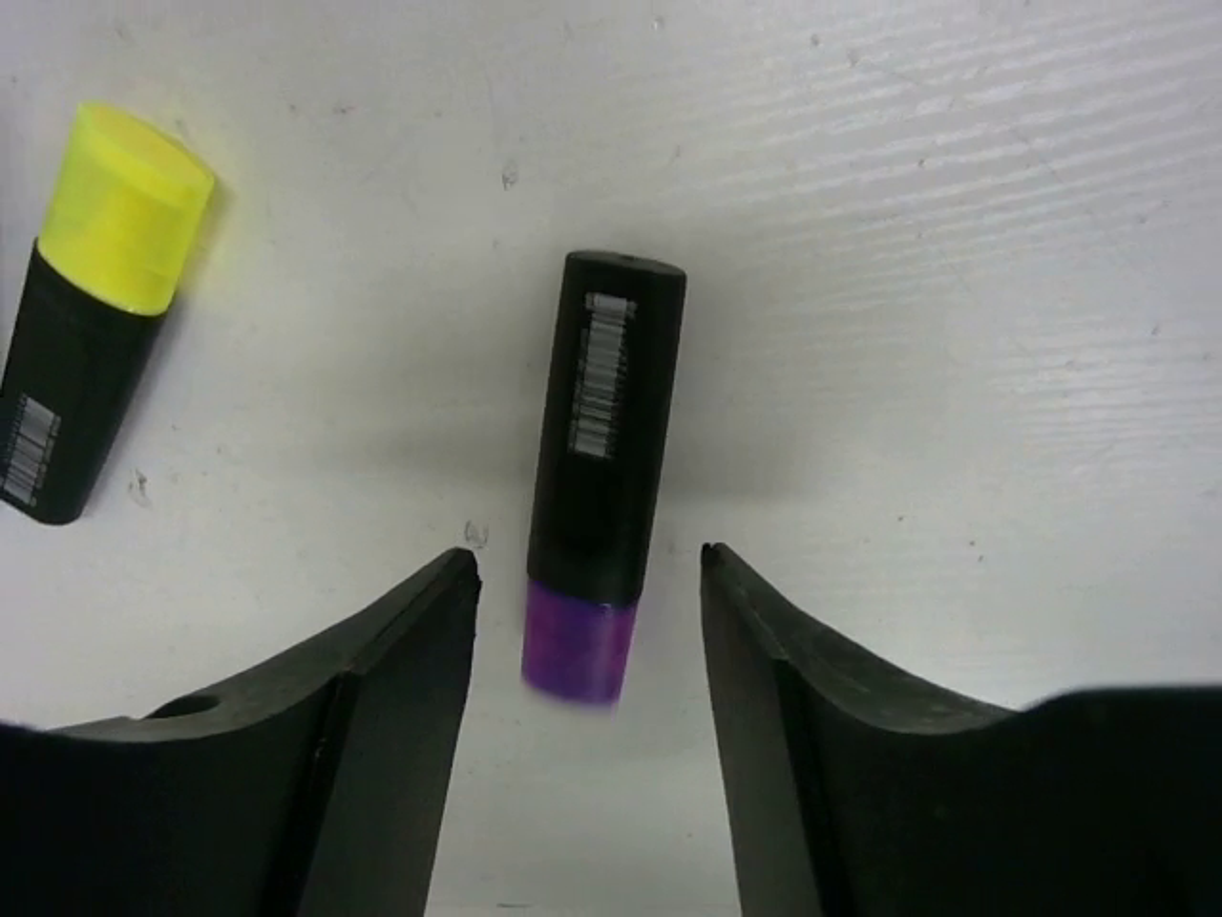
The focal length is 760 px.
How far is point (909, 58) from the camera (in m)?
0.126
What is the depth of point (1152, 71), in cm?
12.2
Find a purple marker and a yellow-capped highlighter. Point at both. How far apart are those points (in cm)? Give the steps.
Purple marker: at (621, 304), depth: about 13.9 cm
Yellow-capped highlighter: at (128, 201), depth: about 14.2 cm
Difference across the image: about 9.6 cm
Depth difference = 14.2 - 13.9 = 0.3 cm
Total distance = sqrt(difference across the image^2 + depth difference^2) = sqrt(9.6^2 + 0.3^2) = 9.6 cm
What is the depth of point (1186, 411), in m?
0.146
